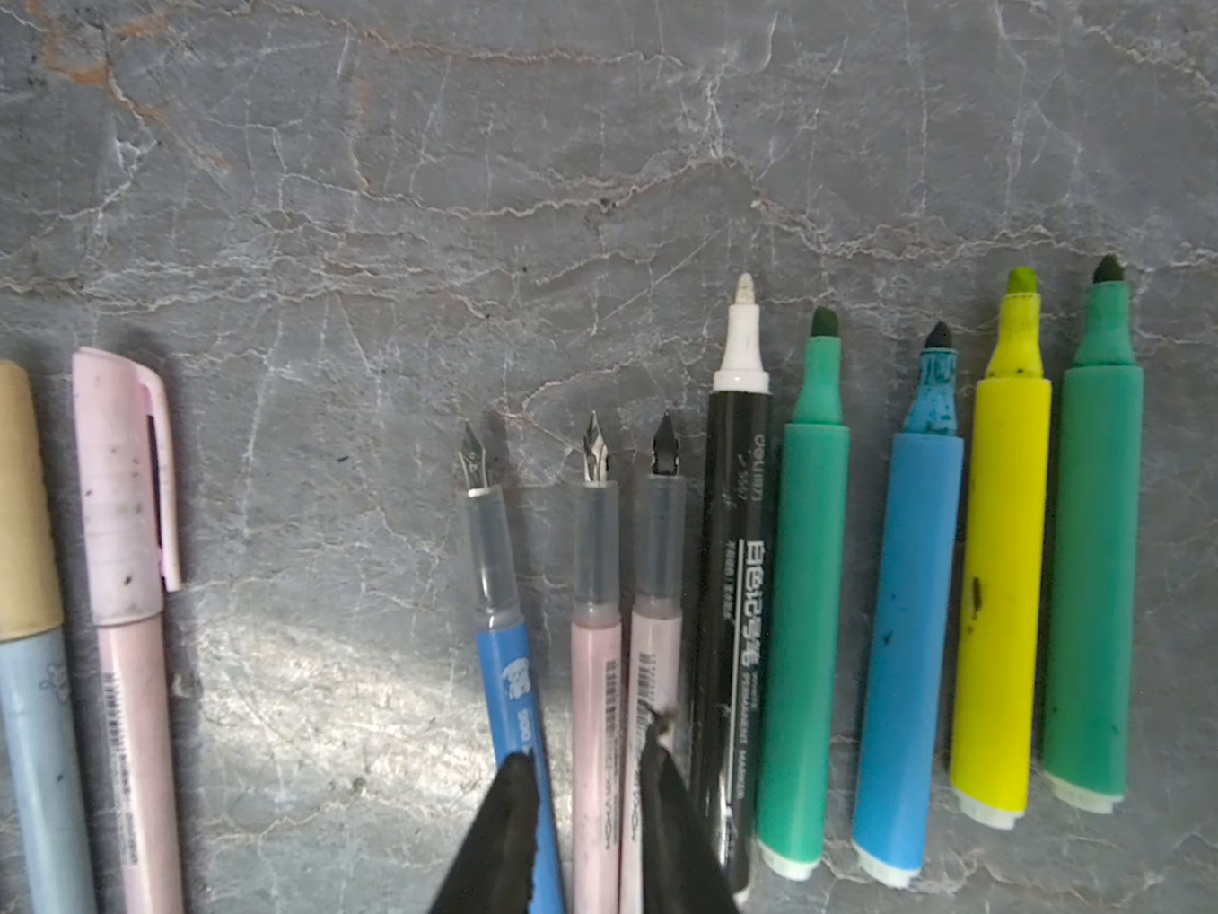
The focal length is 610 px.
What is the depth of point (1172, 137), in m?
0.155
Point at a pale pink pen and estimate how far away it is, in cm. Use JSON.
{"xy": [116, 389], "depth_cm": 13.5}
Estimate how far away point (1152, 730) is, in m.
0.154
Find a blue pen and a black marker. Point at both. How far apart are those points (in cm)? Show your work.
Blue pen: at (894, 789), depth: about 13.8 cm
Black marker: at (738, 434), depth: about 13.7 cm
Gap across the image: about 8.3 cm
Depth gap = 13.8 - 13.7 = 0.1 cm
Distance = sqrt(gap across the image^2 + depth gap^2) = sqrt(8.3^2 + 0.1^2) = 8.3 cm
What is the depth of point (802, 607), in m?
0.137
